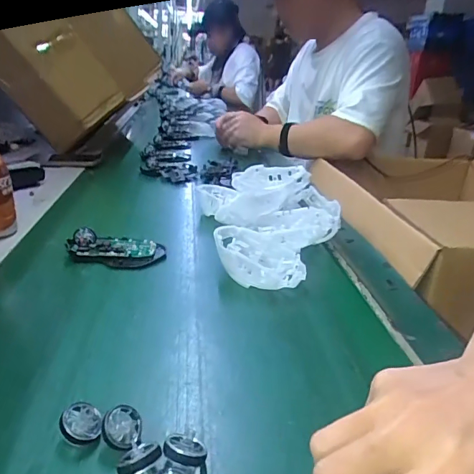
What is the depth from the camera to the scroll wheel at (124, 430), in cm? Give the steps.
Edges: (122, 404), (122, 450)
Real size across the view ≈ 3.0 cm
Size in pixels = 450 - 404 = 46 px
Focal length ≈ 430 px
Depth = focal length * real size / size in pixels = 430 * 3.0 / 46 = 28.0 cm
